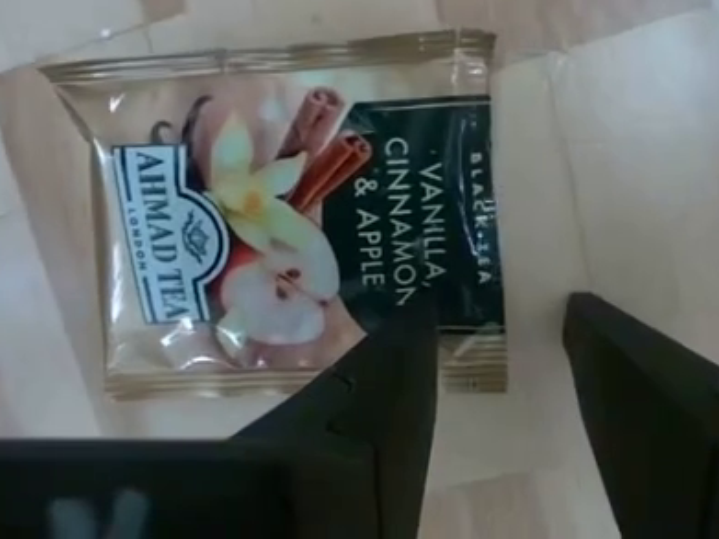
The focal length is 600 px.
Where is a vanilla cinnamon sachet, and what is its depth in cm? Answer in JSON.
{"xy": [293, 173], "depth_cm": 8.7}
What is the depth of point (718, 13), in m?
0.082
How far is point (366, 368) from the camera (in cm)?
7.5
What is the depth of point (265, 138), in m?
0.086
